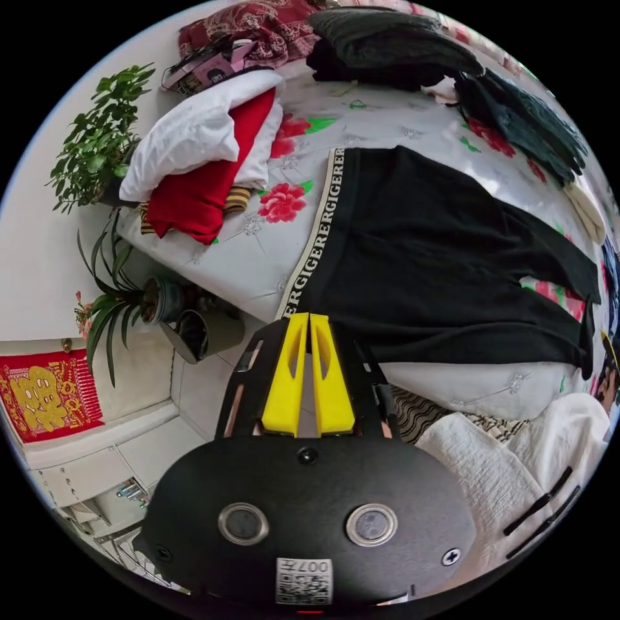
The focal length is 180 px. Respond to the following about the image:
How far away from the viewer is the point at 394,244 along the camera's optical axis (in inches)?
8.38

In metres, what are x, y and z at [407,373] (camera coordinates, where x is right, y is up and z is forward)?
(0.126, -0.077, 0.213)

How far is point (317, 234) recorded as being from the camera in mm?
236

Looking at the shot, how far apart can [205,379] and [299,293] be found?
5.016 feet

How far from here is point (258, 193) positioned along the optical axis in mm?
264

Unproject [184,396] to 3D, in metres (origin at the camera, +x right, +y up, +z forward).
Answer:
(-1.262, -0.802, 1.429)

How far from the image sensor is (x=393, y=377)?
0.22 metres

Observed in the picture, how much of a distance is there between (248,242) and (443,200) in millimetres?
306

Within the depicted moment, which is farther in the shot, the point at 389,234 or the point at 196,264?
the point at 196,264

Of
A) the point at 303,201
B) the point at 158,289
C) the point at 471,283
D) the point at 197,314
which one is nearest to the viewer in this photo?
the point at 471,283

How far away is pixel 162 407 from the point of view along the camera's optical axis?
136.6 cm

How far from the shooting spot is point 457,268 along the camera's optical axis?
7.60 inches

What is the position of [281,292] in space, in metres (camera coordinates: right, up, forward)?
(-0.042, 0.031, 0.246)

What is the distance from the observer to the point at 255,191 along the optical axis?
10.47 inches

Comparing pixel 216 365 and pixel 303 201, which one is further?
pixel 216 365

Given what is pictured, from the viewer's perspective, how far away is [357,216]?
0.742 ft

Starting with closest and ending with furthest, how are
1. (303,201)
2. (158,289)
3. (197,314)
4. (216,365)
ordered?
(303,201) < (158,289) < (197,314) < (216,365)

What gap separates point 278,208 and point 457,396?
387mm

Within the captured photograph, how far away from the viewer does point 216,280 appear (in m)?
0.28

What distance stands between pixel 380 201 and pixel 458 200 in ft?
0.42

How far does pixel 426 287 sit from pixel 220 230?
33.2 centimetres

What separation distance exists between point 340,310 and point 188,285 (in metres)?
1.03

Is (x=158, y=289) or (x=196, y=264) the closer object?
(x=196, y=264)
